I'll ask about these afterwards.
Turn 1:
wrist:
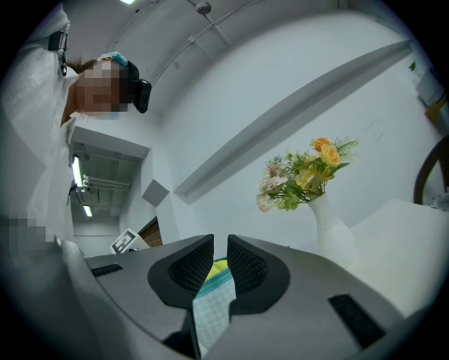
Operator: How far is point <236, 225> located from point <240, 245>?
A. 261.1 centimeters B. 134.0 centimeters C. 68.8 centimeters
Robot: C
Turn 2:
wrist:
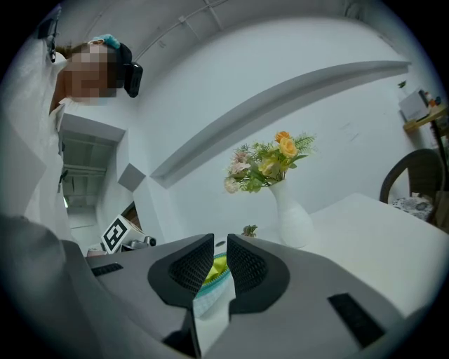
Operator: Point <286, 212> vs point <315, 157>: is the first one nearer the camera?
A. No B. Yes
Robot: B
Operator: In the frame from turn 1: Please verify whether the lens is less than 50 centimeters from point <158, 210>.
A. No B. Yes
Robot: A
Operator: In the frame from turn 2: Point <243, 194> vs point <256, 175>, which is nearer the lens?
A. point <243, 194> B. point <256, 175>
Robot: B
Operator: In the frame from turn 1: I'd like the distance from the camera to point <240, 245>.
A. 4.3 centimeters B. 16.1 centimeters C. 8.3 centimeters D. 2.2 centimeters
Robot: C
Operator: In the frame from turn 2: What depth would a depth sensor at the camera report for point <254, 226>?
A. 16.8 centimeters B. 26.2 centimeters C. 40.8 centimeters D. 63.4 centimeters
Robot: C
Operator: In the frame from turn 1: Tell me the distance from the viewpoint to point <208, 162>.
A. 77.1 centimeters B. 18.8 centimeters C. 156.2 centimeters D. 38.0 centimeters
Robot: A
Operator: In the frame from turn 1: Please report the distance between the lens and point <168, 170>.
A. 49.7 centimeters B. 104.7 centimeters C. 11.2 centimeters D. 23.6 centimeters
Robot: B
